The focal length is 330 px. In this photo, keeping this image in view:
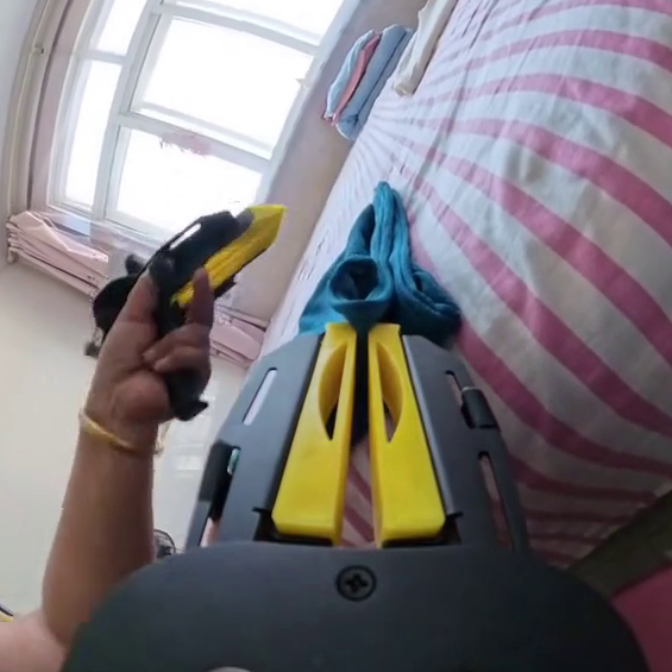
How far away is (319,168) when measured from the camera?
2.296 meters

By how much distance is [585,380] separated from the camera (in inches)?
5.93

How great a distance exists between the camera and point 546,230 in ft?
0.507

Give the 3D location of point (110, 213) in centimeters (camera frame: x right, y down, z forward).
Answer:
(-233.8, -122.5, 285.5)

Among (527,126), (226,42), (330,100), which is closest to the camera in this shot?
(527,126)

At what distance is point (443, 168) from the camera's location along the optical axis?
32.7cm

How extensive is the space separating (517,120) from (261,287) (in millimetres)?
2826

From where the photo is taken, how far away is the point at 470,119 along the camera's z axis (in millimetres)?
275

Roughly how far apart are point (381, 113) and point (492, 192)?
4.017 ft

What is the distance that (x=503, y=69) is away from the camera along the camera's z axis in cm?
21.7

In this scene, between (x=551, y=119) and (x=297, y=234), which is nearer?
(x=551, y=119)

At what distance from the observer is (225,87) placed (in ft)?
7.279

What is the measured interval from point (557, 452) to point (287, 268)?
271.7 centimetres

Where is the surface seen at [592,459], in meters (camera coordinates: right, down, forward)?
(0.176, 0.087, 0.179)

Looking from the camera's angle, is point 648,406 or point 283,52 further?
point 283,52

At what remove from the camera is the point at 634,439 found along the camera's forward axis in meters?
0.166

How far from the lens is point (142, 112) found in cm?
234.8

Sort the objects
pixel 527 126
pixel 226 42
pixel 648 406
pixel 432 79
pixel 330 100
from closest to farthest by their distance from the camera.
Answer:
pixel 648 406 → pixel 527 126 → pixel 432 79 → pixel 330 100 → pixel 226 42

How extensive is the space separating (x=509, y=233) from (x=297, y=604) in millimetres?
203

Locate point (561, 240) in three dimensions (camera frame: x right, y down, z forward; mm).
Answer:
(119, -50, 147)

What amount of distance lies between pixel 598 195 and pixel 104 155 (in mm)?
3716

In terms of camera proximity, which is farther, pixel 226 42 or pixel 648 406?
pixel 226 42

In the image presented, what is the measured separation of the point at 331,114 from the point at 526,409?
2024mm
